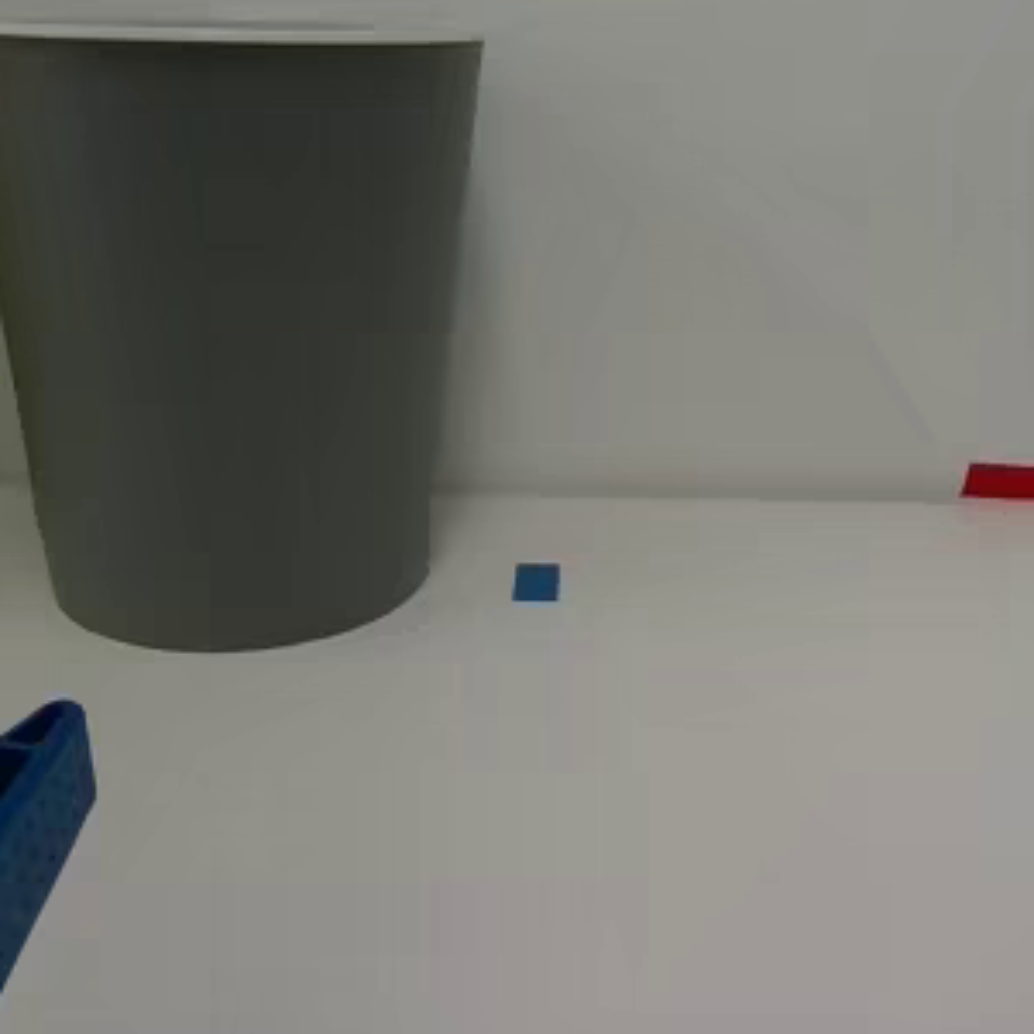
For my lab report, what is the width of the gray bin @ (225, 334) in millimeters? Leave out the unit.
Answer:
166
